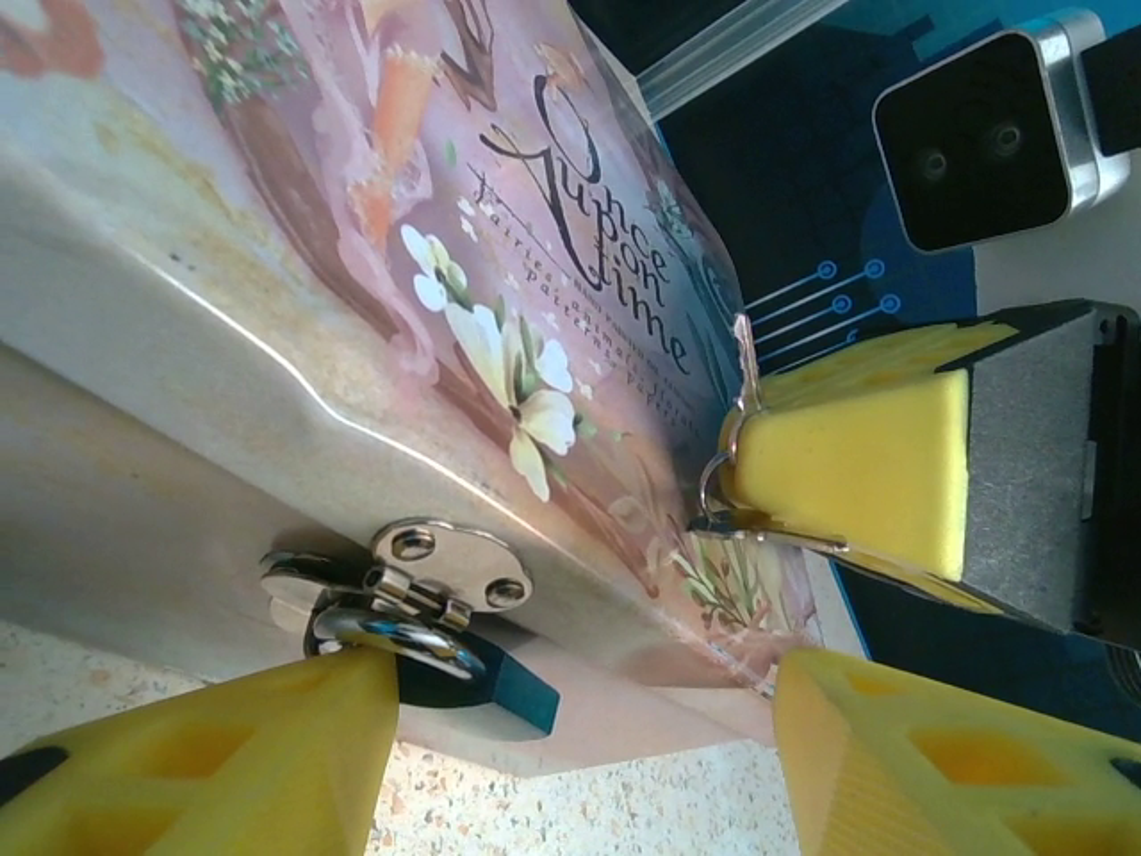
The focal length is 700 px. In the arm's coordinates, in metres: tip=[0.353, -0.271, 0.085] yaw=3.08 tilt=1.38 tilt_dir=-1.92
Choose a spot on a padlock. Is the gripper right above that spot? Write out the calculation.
Padlock: at (485, 685)
Spot straight below the gripper: (538, 693)
Gap right in the image ≈ -0.010 m
Gap up in the image ≈ -0.002 m
Image right, in the arm's axes = (cos(yaw), sin(yaw)) = (cos(3.08), sin(3.08)) = (-0.998, 0.062)
Image up, in the arm's axes = (-sin(yaw), cos(yaw)) = (-0.062, -0.998)
Move = gap right · image right + gap up · image up = -0.010 · (-0.998, 0.062) + (-0.002) · (-0.062, -0.998) = (0.010, 0.001) m
New position = tip + move = (0.353, -0.271) + (0.010, 0.001) = (0.363, -0.270) m
Distance to move = √(0.010² + 0.001²) = 0.010 m
Lined up (within 0.02 m)? 0.010 < 0.02, so yes
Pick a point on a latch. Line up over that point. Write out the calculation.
Latch: at (444, 582)
Spot straight below the gripper: (538, 693)
Gap right in the image ≈ -0.024 m
Gap up in the image ≈ 0.005 m
Image right, in the arm's axes = (cos(yaw), sin(yaw)) = (cos(3.08), sin(3.08)) = (-0.998, 0.062)
Image up, in the arm's axes = (-sin(yaw), cos(yaw)) = (-0.062, -0.998)
Move = gap right · image right + gap up · image up = -0.024 · (-0.998, 0.062) + 0.005 · (-0.062, -0.998) = (0.024, -0.006) m
New position = tip + move = (0.353, -0.271) + (0.024, -0.006) = (0.377, -0.277) m
Distance to move = √(0.024² + (-0.006)²) = 0.025 m
Lined up to begin with (within 0.02 m)? 0.025 ≥ 0.02, so no
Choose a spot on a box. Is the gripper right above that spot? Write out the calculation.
Box: at (161, 482)
Spot straight below the gripper: (538, 693)
Gap right in the image ≈ -0.054 m
Gap up in the image ≈ 0.007 m
Image right, in the arm's axes = (cos(yaw), sin(yaw)) = (cos(3.08), sin(3.08)) = (-0.998, 0.062)
Image up, in the arm's axes = (-sin(yaw), cos(yaw)) = (-0.062, -0.998)
Move = gap right · image right + gap up · image up = -0.054 · (-0.998, 0.062) + 0.007 · (-0.062, -0.998) = (0.053, -0.010) m
New position = tip + move = (0.353, -0.271) + (0.053, -0.010) = (0.406, -0.281) m
Distance to move = √(0.053² + (-0.010)²) = 0.054 m
Lined up (within 0.02 m)? 0.054 ≥ 0.02, so no
